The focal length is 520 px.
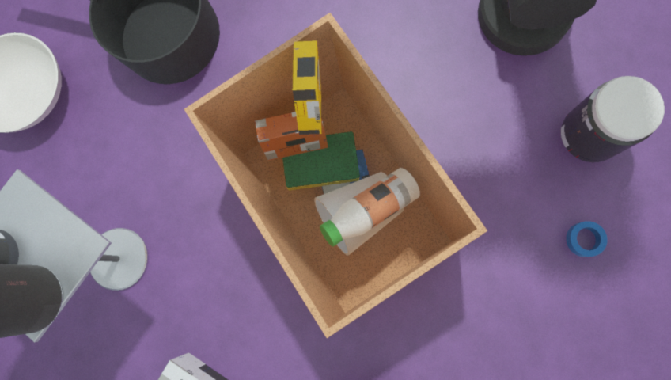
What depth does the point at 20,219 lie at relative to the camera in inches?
23.70

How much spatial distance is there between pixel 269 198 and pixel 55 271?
290mm

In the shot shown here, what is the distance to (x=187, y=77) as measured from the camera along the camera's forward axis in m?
0.834

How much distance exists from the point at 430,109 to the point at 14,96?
2.215 ft

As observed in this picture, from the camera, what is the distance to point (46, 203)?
602mm

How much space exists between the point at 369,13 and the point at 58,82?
1.628 ft

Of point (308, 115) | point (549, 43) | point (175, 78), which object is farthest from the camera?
point (175, 78)

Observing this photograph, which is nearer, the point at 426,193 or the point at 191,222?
the point at 426,193

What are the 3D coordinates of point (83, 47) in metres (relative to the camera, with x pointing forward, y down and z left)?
(0.869, -0.235, 0.418)

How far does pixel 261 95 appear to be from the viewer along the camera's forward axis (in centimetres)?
66.6

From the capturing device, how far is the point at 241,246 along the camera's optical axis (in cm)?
79.0

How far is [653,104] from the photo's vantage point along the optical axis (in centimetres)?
63.8

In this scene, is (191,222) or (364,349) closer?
(364,349)

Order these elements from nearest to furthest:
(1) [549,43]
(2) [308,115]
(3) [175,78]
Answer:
(2) [308,115] < (1) [549,43] < (3) [175,78]

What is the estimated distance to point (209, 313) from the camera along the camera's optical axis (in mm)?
779

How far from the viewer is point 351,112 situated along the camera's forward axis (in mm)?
803

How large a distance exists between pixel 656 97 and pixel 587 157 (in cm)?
12.2

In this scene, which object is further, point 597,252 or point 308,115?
point 597,252

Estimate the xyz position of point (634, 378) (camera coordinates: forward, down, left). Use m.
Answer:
(0.709, 0.255, -0.404)

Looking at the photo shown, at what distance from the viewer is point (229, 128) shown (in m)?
0.697

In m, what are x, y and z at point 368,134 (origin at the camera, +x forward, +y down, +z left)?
(0.795, -0.085, -0.050)

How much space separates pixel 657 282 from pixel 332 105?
524 mm

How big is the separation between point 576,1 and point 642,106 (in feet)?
0.505
